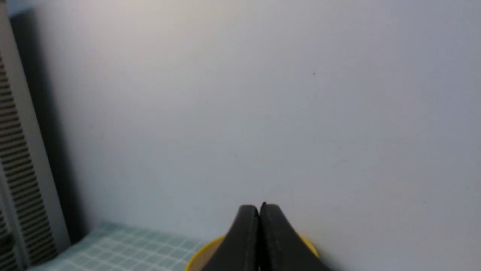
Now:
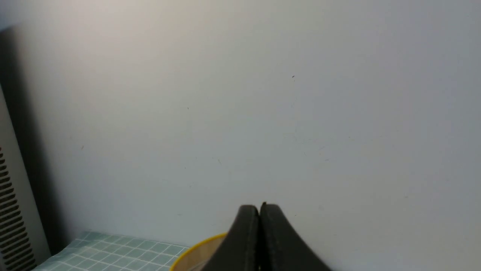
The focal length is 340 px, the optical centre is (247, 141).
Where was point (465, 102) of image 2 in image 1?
out of view
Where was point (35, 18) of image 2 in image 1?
out of view
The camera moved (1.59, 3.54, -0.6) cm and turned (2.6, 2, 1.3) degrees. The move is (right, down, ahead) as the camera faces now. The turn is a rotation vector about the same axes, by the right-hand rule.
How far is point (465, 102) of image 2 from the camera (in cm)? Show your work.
Same point in image 1: out of view, so can't triangulate
Estimated depth ≈ 50.3 cm
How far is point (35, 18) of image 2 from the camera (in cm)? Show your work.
Same point in image 1: out of view, so can't triangulate
Estimated depth ≈ 85.7 cm
